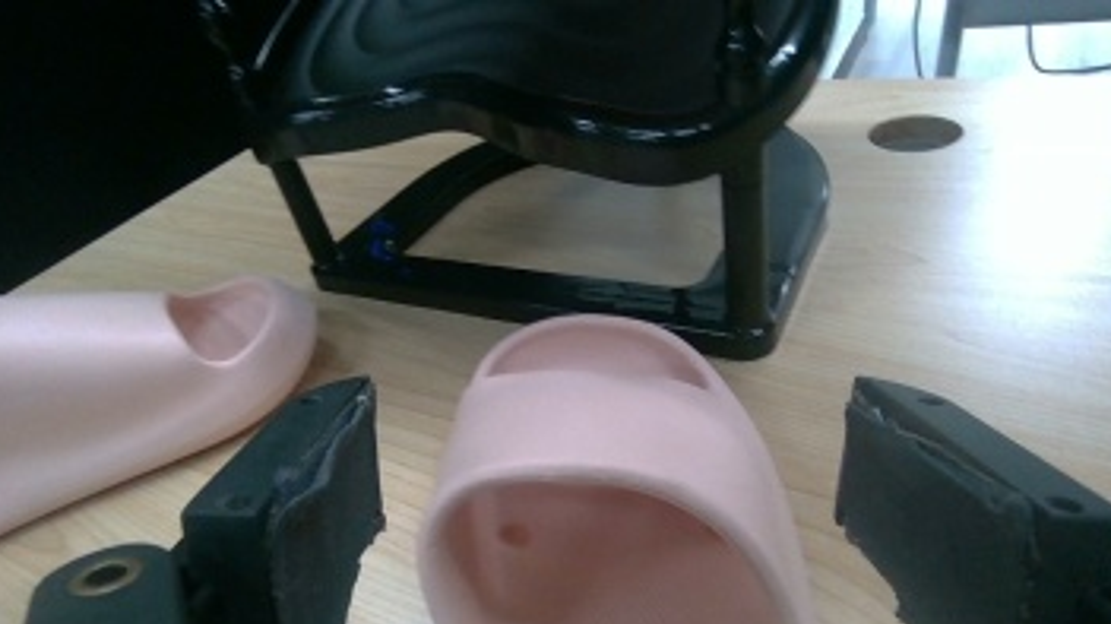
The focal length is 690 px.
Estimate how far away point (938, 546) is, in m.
0.079
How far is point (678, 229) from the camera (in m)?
0.375
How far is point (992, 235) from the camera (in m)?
0.315
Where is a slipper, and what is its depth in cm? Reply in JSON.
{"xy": [109, 378], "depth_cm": 28.6}
